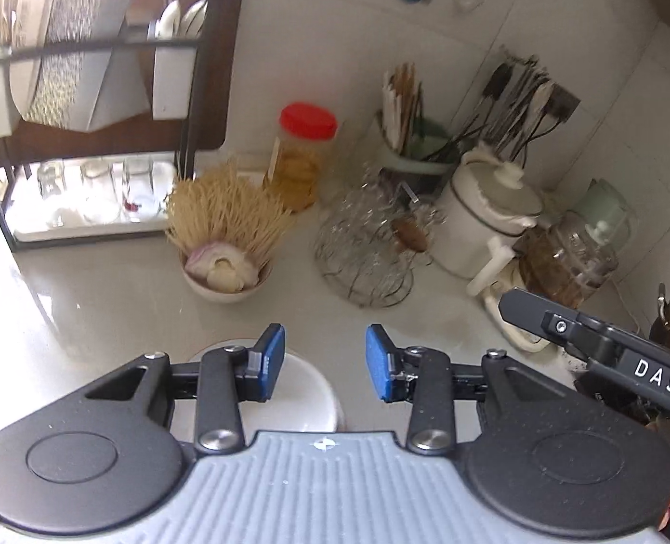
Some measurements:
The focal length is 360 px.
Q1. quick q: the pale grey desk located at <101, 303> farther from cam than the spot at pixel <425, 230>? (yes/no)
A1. No

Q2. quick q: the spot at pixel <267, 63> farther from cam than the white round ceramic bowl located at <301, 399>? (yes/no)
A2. Yes

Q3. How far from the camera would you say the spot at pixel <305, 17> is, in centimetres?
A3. 44 cm

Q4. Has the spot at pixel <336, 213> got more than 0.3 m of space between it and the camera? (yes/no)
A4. Yes

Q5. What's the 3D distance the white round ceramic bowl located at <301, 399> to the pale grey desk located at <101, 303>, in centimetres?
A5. 28 cm

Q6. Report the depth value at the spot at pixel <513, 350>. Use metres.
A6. 0.59 m

